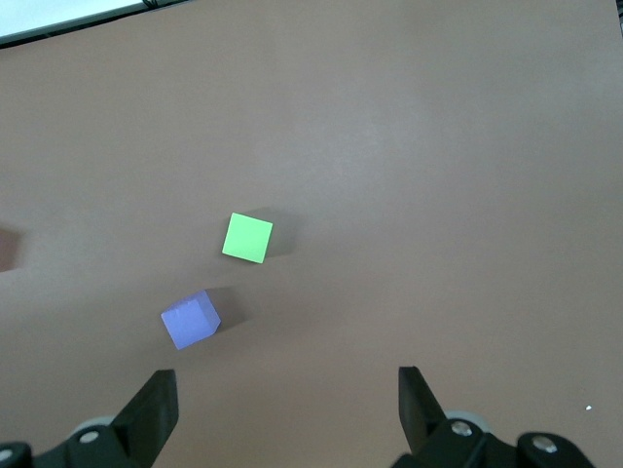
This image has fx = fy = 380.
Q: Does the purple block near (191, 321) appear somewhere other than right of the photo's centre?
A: Yes
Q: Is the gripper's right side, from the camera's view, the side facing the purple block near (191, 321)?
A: No
